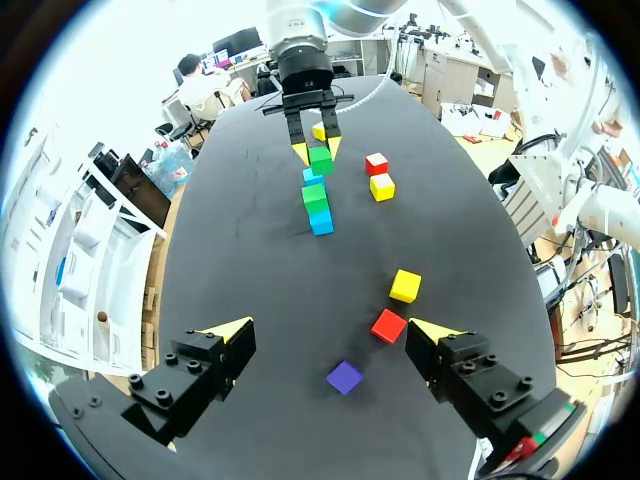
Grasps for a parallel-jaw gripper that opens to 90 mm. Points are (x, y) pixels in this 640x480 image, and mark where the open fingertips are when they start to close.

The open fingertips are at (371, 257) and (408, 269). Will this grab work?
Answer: No

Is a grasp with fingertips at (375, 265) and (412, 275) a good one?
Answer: No

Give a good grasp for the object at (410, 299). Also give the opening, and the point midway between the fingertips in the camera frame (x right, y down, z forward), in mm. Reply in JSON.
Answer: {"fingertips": [[384, 282], [421, 295]], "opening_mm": 53, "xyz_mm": [95, 57, 257]}

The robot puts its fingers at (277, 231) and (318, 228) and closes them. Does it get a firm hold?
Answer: No

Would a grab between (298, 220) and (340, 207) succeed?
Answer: Yes

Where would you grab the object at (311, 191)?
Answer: [[301, 215], [336, 207]]

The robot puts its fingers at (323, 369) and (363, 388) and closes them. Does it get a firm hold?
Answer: Yes

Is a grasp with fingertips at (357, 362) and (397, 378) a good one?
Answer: No

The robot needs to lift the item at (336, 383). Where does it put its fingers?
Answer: [[329, 361], [361, 388]]

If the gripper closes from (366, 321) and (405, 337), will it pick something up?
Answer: Yes

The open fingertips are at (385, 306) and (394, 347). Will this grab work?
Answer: Yes

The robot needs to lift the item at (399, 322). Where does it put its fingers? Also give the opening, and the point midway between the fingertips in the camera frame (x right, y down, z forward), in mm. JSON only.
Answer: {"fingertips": [[369, 316], [404, 338]], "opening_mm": 52, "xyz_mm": [70, 102, 238]}

